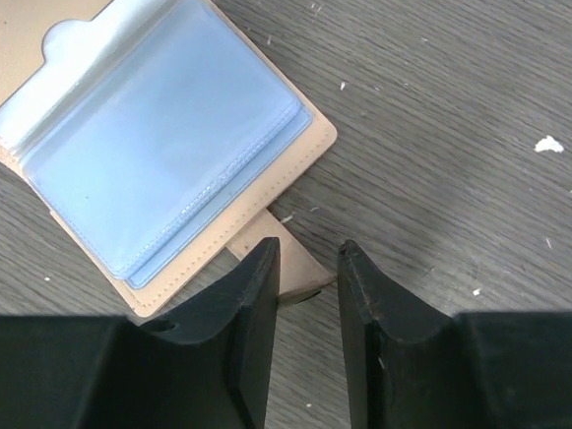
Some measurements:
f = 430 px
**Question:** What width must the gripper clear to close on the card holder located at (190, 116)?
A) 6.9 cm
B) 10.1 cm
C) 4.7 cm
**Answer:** A)

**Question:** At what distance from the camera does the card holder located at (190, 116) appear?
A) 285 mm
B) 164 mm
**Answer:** B)

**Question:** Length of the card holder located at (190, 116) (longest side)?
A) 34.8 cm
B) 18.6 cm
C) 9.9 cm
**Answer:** C)

